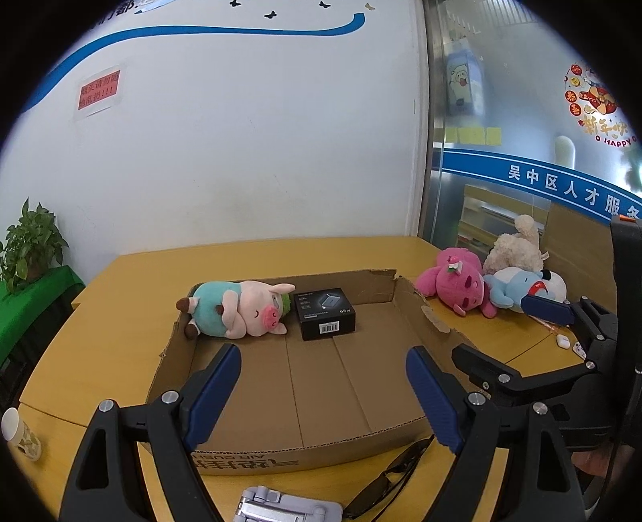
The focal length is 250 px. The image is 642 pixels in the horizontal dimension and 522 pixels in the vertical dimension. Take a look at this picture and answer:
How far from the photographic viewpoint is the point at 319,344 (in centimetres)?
40.5

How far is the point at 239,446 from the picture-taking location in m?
0.225

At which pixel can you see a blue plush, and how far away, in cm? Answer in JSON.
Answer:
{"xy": [514, 289], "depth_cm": 44.0}

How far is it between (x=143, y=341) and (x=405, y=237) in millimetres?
1031

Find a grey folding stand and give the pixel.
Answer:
(281,506)

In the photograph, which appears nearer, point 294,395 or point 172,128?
point 294,395

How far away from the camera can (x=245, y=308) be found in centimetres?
37.5

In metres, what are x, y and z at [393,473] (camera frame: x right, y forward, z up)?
(0.080, 0.202, -0.222)

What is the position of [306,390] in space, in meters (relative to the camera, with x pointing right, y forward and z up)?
(-0.023, 0.316, -0.159)

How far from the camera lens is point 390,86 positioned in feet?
2.424

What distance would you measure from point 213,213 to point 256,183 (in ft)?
0.620

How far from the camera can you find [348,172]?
34.52 inches

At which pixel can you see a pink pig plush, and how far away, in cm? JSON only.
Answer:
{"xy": [237, 309], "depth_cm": 37.4}

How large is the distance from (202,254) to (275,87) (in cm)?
64.1

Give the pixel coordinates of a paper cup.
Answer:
(20, 434)

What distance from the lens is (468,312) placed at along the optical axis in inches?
20.20

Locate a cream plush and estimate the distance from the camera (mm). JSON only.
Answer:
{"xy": [518, 249], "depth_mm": 479}

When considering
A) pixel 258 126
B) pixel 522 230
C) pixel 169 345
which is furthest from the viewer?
pixel 258 126

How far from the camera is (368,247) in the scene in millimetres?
888

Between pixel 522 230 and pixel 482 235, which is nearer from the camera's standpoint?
pixel 522 230

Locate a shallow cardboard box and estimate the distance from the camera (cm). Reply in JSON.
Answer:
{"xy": [257, 462], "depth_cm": 17.1}

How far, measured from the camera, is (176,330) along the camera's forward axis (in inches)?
12.08

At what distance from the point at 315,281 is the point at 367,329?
137 mm
